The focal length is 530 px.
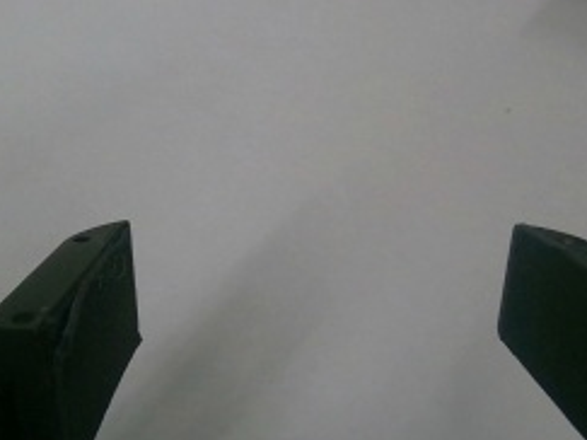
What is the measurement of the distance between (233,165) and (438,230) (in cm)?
7.4

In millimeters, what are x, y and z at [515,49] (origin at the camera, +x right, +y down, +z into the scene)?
(100, -77, 246)

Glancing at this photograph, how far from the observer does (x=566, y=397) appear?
0.296ft

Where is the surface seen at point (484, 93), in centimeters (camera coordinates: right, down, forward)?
(7.9, -5.3, 22.6)

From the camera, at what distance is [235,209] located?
0.554 ft

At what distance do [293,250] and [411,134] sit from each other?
72mm

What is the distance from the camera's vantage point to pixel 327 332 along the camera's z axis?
15.5 centimetres

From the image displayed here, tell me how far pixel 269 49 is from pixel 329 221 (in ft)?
0.254

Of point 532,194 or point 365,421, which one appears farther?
point 532,194

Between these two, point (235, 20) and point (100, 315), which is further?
point (235, 20)

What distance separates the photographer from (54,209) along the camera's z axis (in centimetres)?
15.4

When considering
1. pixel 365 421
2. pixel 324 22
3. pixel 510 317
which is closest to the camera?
pixel 510 317

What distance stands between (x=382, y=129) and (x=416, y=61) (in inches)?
1.72

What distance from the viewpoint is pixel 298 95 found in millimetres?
200

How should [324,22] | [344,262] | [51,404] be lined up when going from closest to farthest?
[51,404], [344,262], [324,22]

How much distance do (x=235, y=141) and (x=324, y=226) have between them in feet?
0.140

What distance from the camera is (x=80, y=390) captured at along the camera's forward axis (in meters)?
0.070

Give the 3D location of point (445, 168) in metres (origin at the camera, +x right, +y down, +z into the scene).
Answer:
(0.056, -0.019, 0.199)

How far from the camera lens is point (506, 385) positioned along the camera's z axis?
0.527 ft

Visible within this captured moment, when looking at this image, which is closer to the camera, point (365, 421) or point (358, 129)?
point (365, 421)

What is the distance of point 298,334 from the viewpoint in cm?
15.3

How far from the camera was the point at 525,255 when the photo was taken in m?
0.103
